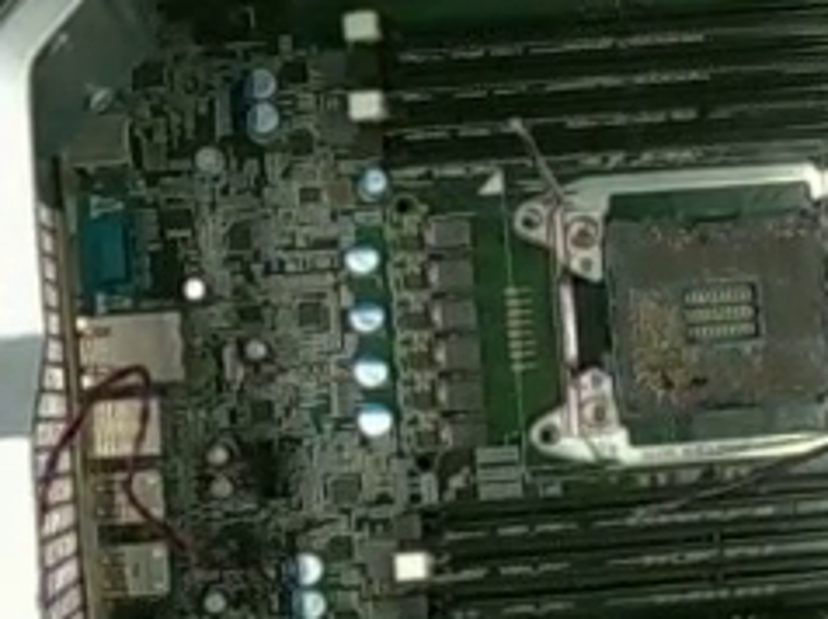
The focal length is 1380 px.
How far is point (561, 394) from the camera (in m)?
0.357
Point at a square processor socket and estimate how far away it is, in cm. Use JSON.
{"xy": [697, 314], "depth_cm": 35.8}
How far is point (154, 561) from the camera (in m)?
0.340
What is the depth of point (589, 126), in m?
0.361
